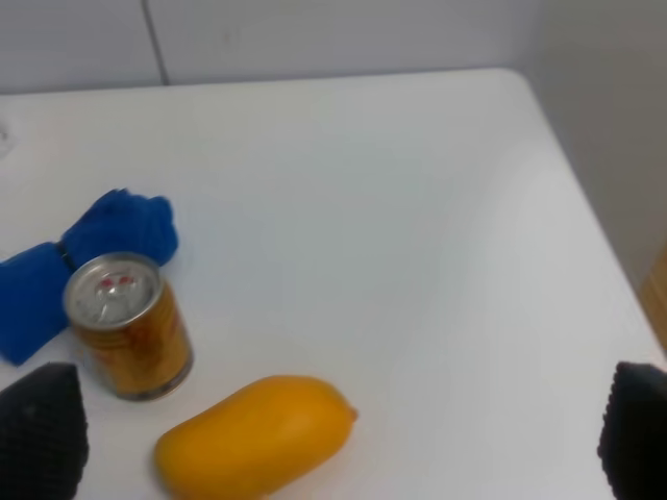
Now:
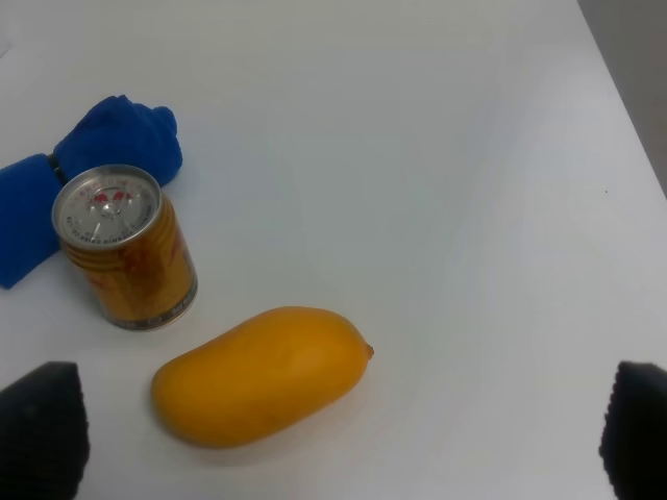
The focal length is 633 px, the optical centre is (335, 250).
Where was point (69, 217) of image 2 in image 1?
[78, 301]
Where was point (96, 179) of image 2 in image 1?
[102, 266]
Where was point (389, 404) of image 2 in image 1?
[373, 463]
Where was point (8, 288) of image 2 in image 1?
[18, 365]
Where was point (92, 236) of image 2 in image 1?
[99, 318]
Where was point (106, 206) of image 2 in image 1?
[112, 290]
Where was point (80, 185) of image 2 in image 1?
[88, 272]
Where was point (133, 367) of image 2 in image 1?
[136, 437]
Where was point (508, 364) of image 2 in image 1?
[481, 420]
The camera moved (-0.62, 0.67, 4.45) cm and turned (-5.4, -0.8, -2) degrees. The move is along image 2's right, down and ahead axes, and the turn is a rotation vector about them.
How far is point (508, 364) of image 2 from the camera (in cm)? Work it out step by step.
In image 1: (481, 420)
Lens distortion: small
Without the rotation = (481, 420) rotated by (5.4, 0.8, 2) degrees = (482, 363)
Parallax in x = 482 - 508 = -26 px
Pixels from centre = 482 - 335 = 147 px
Depth = (focal length * move right - pixels from centre * move ahead) / parallax = (633 * (-0.62) - 147 * 4.45) / (-26) = (-392.46 - 654.15) / (-26) = -1046.61 / (-26) = 40.3 cm
